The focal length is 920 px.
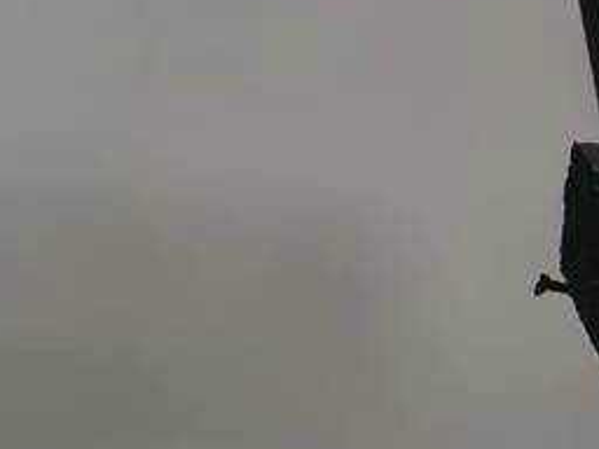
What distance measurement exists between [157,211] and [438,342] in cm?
11.0

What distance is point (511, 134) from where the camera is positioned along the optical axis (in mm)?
351

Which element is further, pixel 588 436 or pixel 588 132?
pixel 588 132

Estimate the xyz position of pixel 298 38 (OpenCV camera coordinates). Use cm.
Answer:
(0.0, -7.8, 38.3)

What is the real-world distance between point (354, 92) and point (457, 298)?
0.10 meters

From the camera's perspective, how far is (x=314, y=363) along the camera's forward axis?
0.981 feet

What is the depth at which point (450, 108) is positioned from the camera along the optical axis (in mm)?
359

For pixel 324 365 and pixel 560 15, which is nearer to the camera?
pixel 324 365

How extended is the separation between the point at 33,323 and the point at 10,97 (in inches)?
4.14

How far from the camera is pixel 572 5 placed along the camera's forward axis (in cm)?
39.1

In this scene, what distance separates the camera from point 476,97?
362 millimetres

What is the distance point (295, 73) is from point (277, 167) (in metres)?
0.05

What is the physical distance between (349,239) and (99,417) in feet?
0.34

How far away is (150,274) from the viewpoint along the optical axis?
319 mm

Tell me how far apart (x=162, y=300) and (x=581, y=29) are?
0.688ft

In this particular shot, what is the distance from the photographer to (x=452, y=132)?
0.35 metres

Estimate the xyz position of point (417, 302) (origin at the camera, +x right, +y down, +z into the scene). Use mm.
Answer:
(40, 26, 311)

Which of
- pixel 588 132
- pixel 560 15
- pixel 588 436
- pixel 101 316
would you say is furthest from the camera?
pixel 560 15

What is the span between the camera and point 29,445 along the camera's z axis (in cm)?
28.5

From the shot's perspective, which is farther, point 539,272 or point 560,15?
point 560,15

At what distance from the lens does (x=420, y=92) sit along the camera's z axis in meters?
0.36

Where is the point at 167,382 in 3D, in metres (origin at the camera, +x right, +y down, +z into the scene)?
(-0.042, 0.050, 0.297)

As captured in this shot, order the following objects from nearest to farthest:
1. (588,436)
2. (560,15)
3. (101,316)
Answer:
(588,436) < (101,316) < (560,15)
